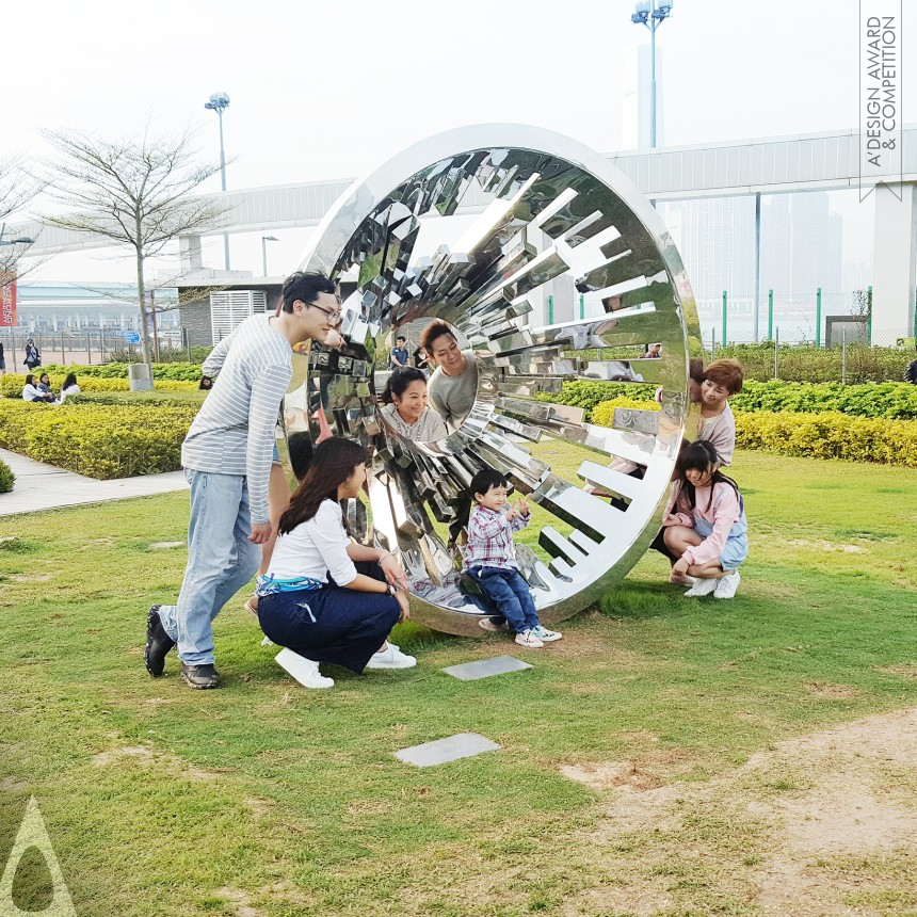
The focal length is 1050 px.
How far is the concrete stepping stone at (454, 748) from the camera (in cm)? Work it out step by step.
Opposite edges: (402, 761), (489, 739)
Real span ~ 32.1 cm
Span in the image = sqrt((489 - 402)**2 + (761 - 739)**2) = 90 px
Depth = focal length * real span / span in the image = 1050 * 32.1 / 90 = 374.5 cm
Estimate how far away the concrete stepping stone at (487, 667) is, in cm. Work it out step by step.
Opposite edges: (443, 671), (531, 667)
Real span ~ 39.5 cm
Span in the image = sqrt((531 - 443)**2 + (671 - 667)**2) = 88 px
Depth = focal length * real span / span in the image = 1050 * 39.5 / 88 = 471.3 cm
